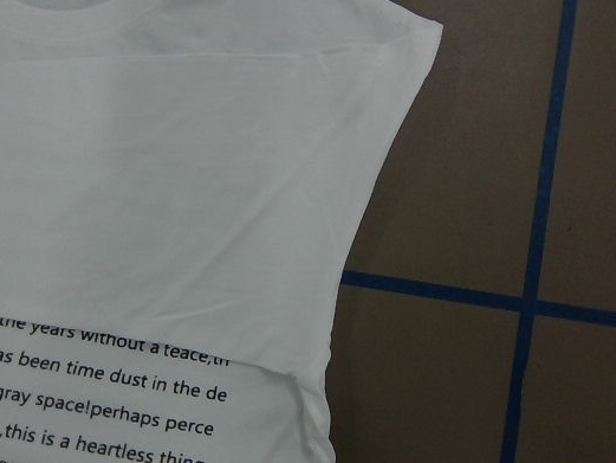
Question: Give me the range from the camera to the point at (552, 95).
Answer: The point at (552, 95) sits about 14.9 inches away.

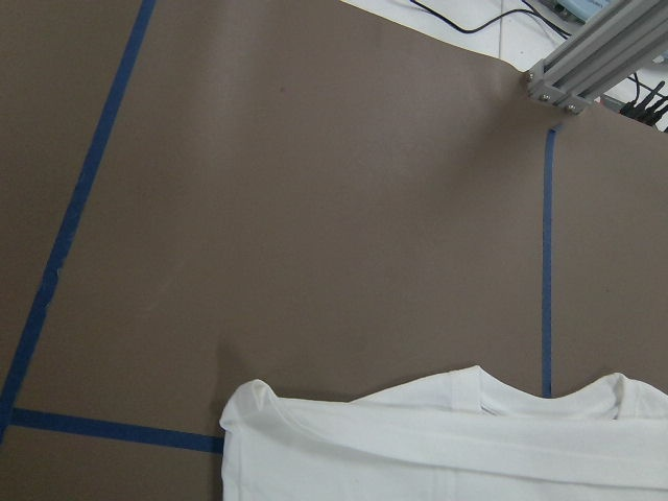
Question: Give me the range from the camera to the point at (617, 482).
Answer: The point at (617, 482) sits about 16.3 inches away.

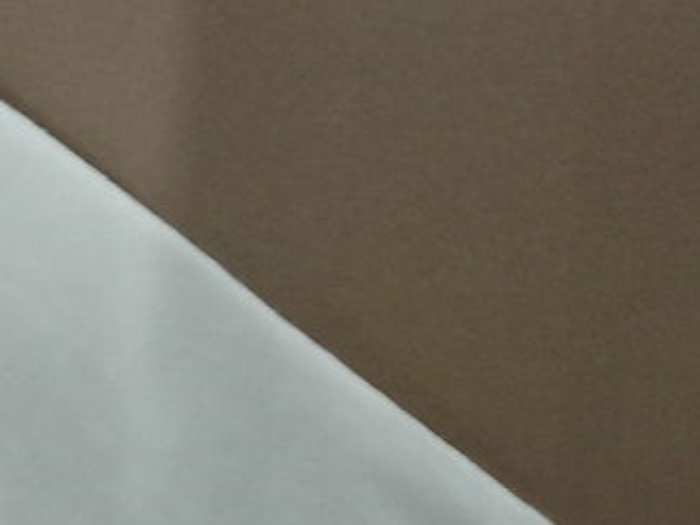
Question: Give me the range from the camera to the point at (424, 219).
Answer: The point at (424, 219) sits about 6.1 inches away.

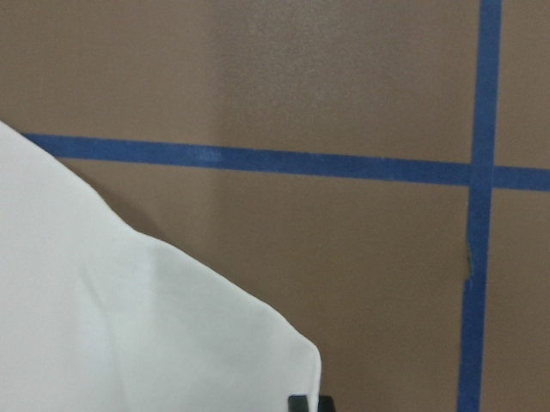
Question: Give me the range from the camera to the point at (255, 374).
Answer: The point at (255, 374) sits about 6.7 inches away.

